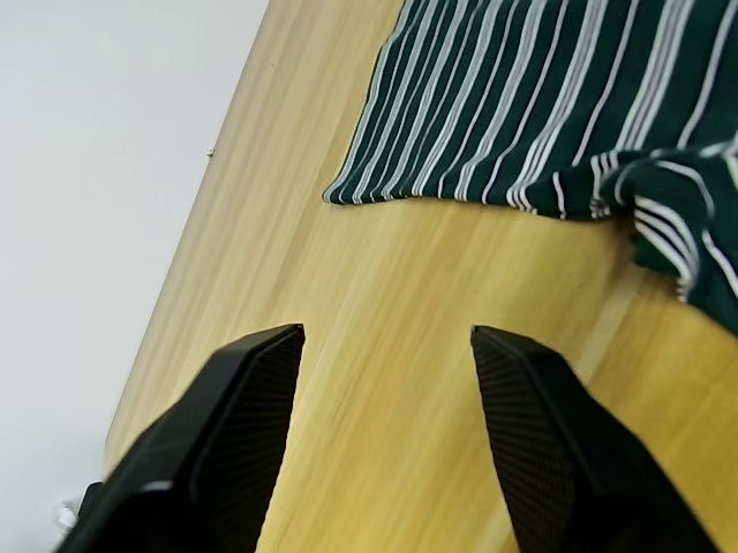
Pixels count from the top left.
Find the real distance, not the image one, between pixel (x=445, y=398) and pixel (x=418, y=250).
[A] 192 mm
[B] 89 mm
B
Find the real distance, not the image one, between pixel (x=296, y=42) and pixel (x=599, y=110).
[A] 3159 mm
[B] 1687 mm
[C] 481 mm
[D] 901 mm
C
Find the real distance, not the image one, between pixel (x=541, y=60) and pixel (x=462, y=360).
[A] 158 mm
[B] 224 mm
A
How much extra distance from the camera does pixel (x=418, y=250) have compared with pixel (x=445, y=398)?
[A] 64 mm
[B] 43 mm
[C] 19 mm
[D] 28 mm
B
